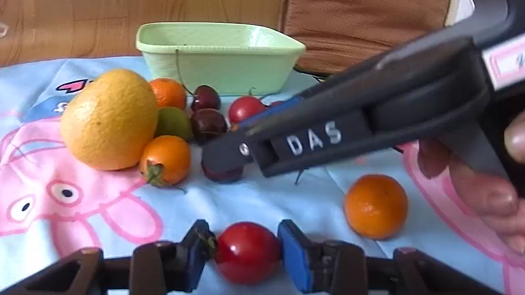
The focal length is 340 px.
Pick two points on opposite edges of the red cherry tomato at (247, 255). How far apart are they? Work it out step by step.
True size ≈ 2.8 cm
Edges: (246, 285), (249, 221)
Apparent size = sqrt((249 - 246)^2 + (285 - 221)^2) = 64 px
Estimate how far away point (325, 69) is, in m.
0.440
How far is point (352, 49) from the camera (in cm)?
55.6
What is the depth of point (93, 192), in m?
0.187
